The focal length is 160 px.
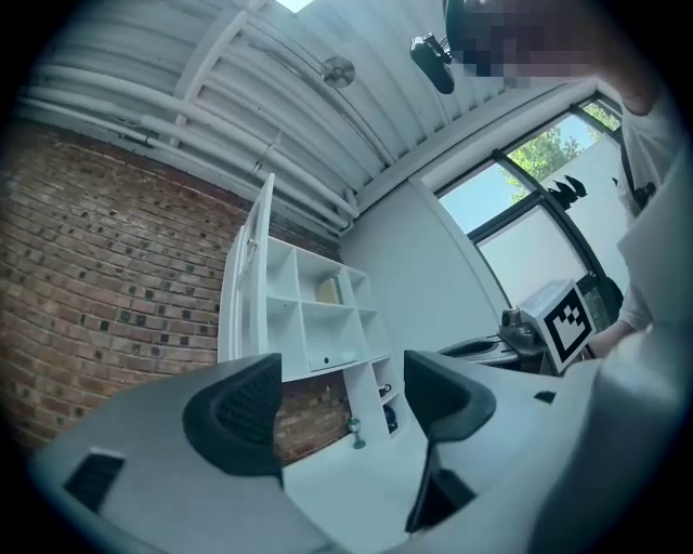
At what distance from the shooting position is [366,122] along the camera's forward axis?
3.925 ft

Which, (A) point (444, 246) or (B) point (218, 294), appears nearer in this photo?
(B) point (218, 294)

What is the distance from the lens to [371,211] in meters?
1.855

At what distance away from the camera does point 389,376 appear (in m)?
1.125

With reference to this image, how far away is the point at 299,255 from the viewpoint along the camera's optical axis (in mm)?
997

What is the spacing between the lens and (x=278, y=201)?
4.363 ft

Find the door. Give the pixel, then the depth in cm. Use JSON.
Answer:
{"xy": [257, 271], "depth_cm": 33.5}

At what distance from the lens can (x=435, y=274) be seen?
1247 mm

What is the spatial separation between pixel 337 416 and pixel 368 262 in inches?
54.82

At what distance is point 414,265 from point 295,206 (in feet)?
4.012

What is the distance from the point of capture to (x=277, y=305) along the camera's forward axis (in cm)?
76.1

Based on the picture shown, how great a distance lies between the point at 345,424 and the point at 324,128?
2365 mm

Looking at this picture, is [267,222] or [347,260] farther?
[347,260]

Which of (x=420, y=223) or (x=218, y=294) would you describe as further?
(x=420, y=223)

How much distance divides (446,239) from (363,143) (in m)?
1.249

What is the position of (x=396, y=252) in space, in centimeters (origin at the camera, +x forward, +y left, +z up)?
(153.3, -48.7, 20.9)

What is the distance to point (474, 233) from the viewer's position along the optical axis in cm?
130.0

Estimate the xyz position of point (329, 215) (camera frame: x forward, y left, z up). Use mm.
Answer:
(1581, 168, 587)
